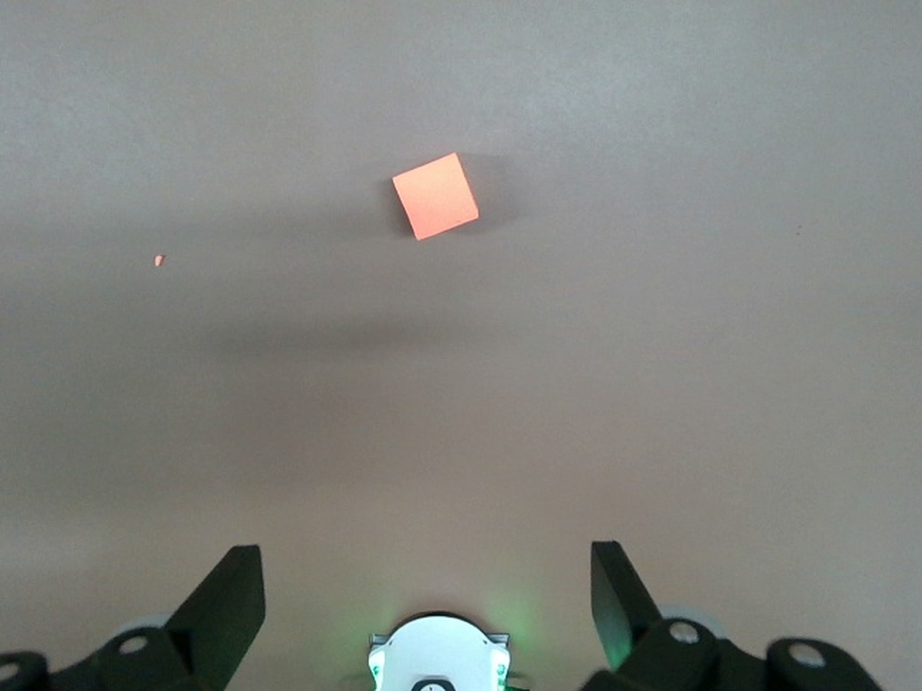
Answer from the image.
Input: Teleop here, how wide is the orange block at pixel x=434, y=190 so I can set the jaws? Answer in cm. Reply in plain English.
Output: The orange block at pixel x=434, y=190: about 6.0 centimeters.
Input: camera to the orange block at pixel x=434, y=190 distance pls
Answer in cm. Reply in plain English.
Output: 50.2 centimeters.
